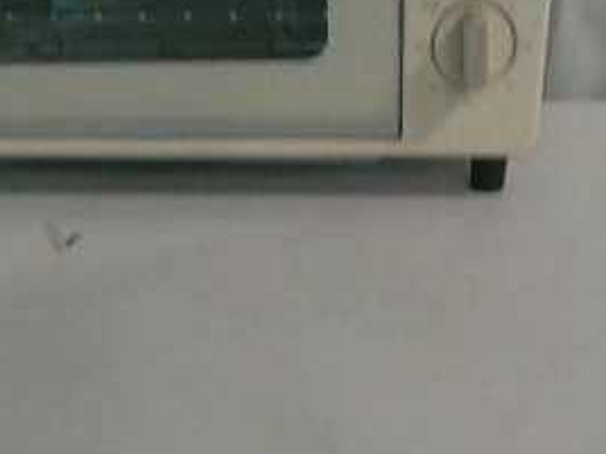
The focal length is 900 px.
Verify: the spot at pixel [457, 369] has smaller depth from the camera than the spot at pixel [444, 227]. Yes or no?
yes
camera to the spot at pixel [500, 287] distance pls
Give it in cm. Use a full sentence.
The z-distance from the camera to the spot at pixel [500, 287] is 43.5 centimeters.
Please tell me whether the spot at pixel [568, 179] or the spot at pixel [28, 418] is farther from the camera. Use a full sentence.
Measured from the camera, the farther of the spot at pixel [568, 179] and the spot at pixel [28, 418] is the spot at pixel [568, 179].
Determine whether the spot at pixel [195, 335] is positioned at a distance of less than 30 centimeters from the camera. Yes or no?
no
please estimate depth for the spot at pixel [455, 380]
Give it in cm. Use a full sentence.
The picture puts the spot at pixel [455, 380] at a depth of 35.9 centimeters.
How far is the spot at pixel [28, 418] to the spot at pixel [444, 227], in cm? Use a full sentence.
The vector from the spot at pixel [28, 418] to the spot at pixel [444, 227] has a length of 25.1 centimeters.
